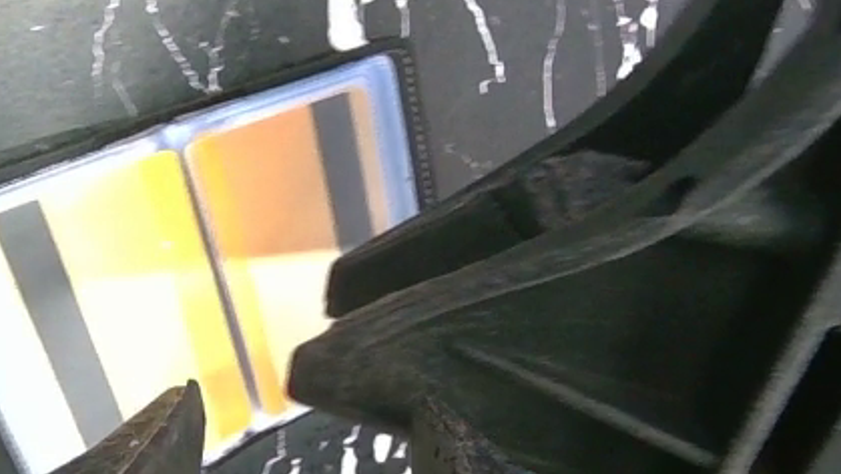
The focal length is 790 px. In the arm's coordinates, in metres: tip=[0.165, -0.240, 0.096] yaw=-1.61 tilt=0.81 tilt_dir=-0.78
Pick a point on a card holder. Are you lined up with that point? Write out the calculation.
Card holder: at (111, 266)
Going straight down, the gripper lands at: (147, 312)
Error right in the picture: about -0.009 m
Error up in the picture: about 0.014 m
Picture right, in the arm's axes = (cos(yaw), sin(yaw)) = (cos(-1.61), sin(-1.61)) = (-0.039, -0.999)
Picture up, in the arm's axes = (-sin(yaw), cos(yaw)) = (0.999, -0.039)
Move = error right * picture right + error up * picture up = -0.009 * (-0.039, -0.999) + 0.014 * (0.999, -0.039) = (0.014, 0.008) m
Target = tip + move = (0.165, -0.240) + (0.014, 0.008) = (0.179, -0.232) m
Distance to move = sqrt(0.014^2 + 0.008^2) = 0.016 m
Lined up (within 0.02 m)? 0.016 < 0.02, so yes
